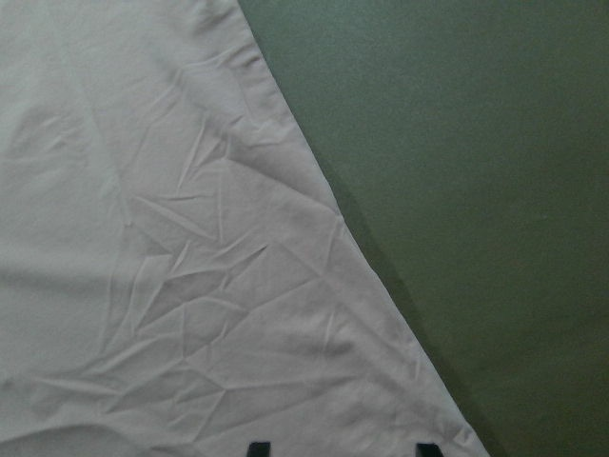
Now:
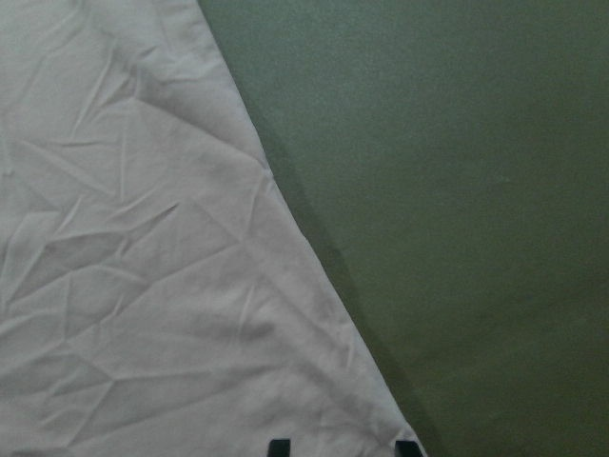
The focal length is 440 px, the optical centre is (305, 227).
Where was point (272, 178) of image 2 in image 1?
[344, 223]
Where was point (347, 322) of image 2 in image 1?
[413, 341]
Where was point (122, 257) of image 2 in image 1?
[224, 290]
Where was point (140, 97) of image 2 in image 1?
[230, 157]
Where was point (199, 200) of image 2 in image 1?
[284, 242]
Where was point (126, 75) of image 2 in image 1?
[217, 140]
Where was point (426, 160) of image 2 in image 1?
[473, 202]
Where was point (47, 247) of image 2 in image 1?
[165, 283]
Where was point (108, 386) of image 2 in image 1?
[221, 394]
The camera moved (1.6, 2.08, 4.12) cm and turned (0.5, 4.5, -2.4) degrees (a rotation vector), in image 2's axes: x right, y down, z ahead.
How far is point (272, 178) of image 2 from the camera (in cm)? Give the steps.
Match in image 1: (344, 223)
Lens distortion: small
Without the rotation = (344, 223) rotated by (-0.5, -4.5, 2.4) degrees = (309, 228)
Disparity in y = 228 - 178 = 50 px
Pixels from centre = 228 - 227 = 1 px
Depth = (focal length · move down - pixels from centre · move ahead) / disparity = (440 · 2.08 - 1 · 4.12) / 50 = (915.2 - 4.12) / 50 = 911.08 / 50 = 18.2 cm
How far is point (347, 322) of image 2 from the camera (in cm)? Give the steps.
Match in image 1: (413, 341)
Lens distortion: small
Without the rotation = (413, 341) rotated by (-0.5, -4.5, 2.4) degrees = (372, 347)
Disparity in x = 372 - 347 = 25 px
Pixels from centre = 372 - 305 = 67 px
Depth = (focal length · move right - pixels from centre · move ahead) / disparity = (440 · 1.6 - 67 · 4.12) / 25 = (704 - 276.04) / 25 = 427.96 / 25 = 17.1 cm
